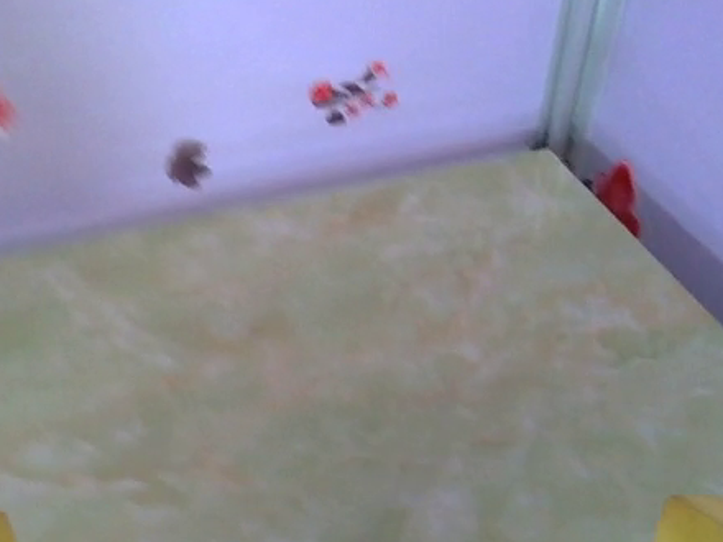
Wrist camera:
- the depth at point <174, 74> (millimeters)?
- 450 millimeters
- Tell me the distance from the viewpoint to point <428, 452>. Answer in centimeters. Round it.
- 33 centimeters
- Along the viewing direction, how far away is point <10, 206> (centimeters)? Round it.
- 47 centimeters
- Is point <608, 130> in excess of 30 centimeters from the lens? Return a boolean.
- true
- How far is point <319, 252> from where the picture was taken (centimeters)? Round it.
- 45 centimeters
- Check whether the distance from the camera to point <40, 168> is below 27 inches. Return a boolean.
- true
